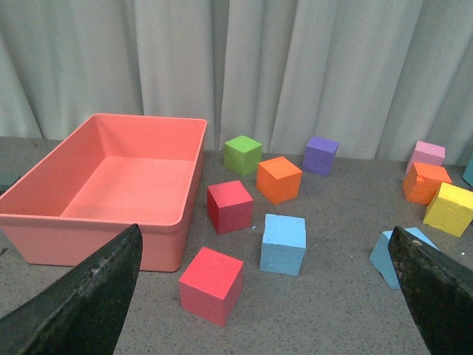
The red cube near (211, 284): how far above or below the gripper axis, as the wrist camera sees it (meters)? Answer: down: 0.207
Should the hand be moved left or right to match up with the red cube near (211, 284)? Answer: left
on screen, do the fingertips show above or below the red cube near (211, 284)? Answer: above
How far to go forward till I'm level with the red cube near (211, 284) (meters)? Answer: 0.162
